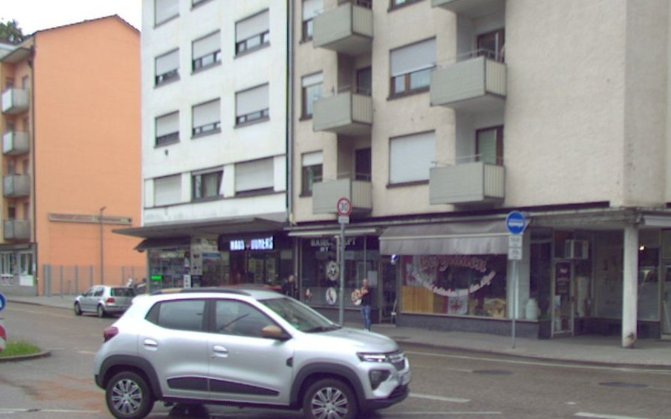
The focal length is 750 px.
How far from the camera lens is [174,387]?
8314 millimetres

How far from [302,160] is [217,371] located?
2151 centimetres

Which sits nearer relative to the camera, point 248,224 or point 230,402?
point 230,402

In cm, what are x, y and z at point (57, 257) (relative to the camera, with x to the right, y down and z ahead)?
(-1910, 330, 5297)

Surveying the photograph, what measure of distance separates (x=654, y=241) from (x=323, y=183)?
11.9 meters

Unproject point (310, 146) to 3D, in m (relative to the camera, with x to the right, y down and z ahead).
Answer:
(-0.93, -2.27, 28.94)

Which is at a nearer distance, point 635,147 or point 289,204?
point 635,147

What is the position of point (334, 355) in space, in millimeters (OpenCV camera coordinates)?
(-5, 1495, 7814)

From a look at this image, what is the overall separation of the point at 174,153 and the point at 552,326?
22.0 meters

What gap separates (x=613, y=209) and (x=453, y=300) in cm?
690

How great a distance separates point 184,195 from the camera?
36356mm

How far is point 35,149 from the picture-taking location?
52.6 meters

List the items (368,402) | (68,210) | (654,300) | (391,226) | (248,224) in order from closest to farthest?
(368,402), (654,300), (391,226), (248,224), (68,210)

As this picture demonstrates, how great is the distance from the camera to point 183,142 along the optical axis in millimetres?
36467

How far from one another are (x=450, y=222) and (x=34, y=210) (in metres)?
37.8

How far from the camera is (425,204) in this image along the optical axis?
24.1 metres

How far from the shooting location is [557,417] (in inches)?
350

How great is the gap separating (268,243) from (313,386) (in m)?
23.4

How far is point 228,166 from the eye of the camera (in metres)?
33.4

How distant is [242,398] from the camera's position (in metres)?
8.08

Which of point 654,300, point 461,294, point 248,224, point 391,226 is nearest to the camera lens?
point 654,300

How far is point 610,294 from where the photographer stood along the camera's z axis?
2246cm

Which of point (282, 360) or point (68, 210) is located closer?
point (282, 360)
